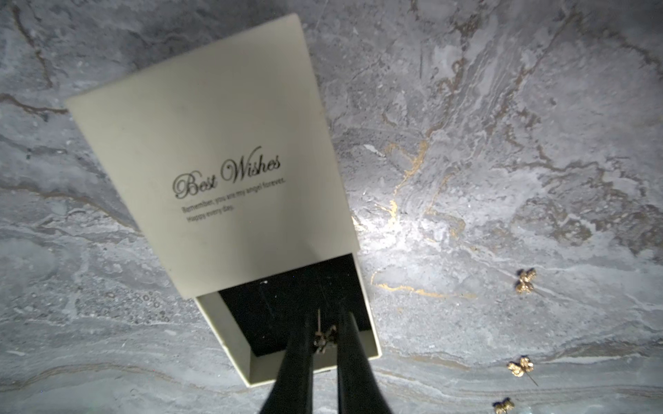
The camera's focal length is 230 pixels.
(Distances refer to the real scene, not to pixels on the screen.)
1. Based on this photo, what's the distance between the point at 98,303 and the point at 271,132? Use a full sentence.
A string stretched from the point at 98,303 to the point at 271,132 would measure 16.4 centimetres.
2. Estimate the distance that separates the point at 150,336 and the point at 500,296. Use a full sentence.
The segment joining the point at 150,336 and the point at 500,296 has a length of 23.1 centimetres.
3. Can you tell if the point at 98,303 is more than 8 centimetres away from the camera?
Yes.
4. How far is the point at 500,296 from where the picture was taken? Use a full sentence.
The estimated depth of the point at 500,296 from the camera is 14.8 centimetres.
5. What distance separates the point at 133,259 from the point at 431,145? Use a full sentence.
The distance of the point at 133,259 from the point at 431,145 is about 17.6 centimetres.
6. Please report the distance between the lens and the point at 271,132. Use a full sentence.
From where the picture was taken, the point at 271,132 is about 7.8 centimetres away.
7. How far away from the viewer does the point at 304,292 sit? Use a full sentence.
Along the camera's viewing axis, the point at 304,292 is 11.9 centimetres out.
